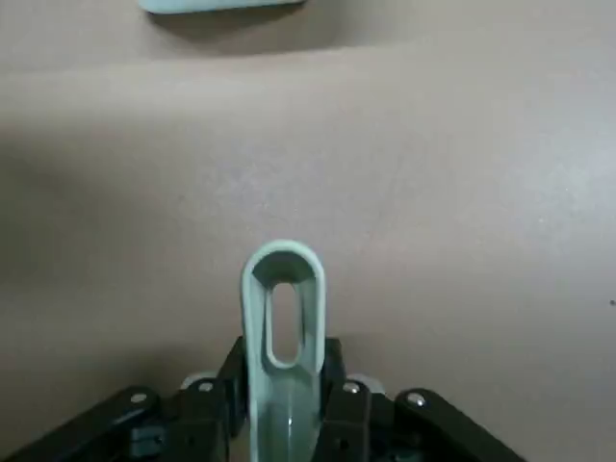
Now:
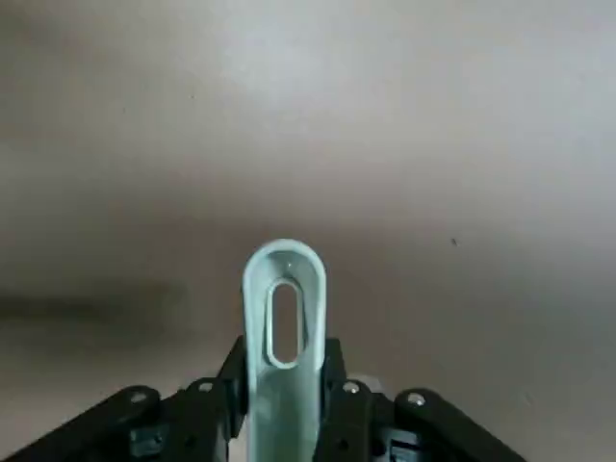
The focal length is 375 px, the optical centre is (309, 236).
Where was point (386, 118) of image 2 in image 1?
[492, 175]
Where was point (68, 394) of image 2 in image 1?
out of view
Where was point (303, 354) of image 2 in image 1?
moved
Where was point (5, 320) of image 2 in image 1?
out of view
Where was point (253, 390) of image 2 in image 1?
moved
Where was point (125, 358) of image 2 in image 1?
out of view
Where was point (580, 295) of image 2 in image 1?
out of view
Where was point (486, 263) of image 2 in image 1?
out of view
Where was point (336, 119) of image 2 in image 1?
[437, 182]
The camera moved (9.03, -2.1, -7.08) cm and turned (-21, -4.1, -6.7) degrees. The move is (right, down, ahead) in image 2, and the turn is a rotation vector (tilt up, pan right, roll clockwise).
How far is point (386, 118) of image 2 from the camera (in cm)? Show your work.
In image 1: (492, 175)
Lens distortion: small
Corrected for the turn = (492, 175) rotated by (21, 4.1, 6.7) degrees = (570, 41)
Shift in x = 570 - 386 = 184 px
Pixels from centre = 570 - 309 = 261 px
Depth = (focal length * move right - pixels from centre * move ahead) / shift = (375 * 9.03 - 261 * (-7.08)) / 184 = (3386.25 - (-1847.88)) / 184 = 5234.13 / 184 = 28.4 cm
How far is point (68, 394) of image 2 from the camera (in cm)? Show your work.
In image 1: out of view, so can't triangulate
Depth ≈ 33.2 cm
